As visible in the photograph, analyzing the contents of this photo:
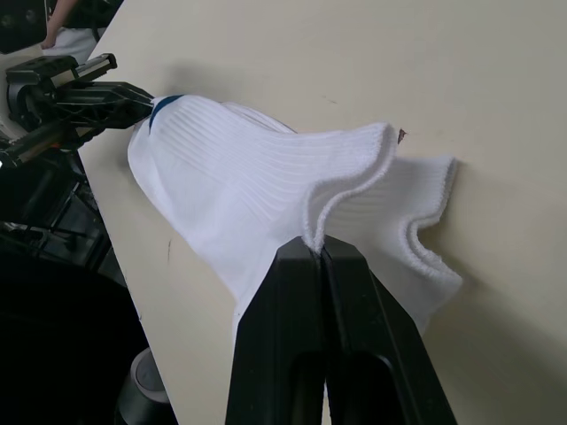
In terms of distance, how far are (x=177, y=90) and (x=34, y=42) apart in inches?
3.94

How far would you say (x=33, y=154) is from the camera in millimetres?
224

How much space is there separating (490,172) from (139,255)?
0.21 metres

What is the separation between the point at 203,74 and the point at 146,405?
298 mm

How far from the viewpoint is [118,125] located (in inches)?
9.39

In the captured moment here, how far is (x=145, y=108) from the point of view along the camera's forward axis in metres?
0.23

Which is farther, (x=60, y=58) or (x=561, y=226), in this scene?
(x=60, y=58)

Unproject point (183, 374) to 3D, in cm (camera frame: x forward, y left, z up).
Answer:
(16.5, 4.8, -7.9)

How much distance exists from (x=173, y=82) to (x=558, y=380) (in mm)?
313

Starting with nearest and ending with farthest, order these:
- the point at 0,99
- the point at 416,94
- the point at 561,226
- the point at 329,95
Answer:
the point at 561,226
the point at 416,94
the point at 329,95
the point at 0,99

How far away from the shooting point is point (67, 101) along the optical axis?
0.757 feet

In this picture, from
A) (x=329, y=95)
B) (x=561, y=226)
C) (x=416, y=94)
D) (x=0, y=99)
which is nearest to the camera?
(x=561, y=226)

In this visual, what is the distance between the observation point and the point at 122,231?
25.8 cm

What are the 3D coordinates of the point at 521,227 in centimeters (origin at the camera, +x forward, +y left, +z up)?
(10.2, -7.1, -0.5)

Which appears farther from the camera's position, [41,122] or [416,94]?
[41,122]

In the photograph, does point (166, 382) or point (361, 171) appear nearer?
point (361, 171)

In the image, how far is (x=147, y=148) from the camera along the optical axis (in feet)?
0.73

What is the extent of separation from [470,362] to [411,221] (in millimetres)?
44

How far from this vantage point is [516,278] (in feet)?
0.32

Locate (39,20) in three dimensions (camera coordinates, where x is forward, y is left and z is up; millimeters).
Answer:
(224, 160, 125)

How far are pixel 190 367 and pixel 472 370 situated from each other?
12.2 centimetres

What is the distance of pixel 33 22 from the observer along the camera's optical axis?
0.22 metres

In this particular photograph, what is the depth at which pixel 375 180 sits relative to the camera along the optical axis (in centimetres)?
11.5
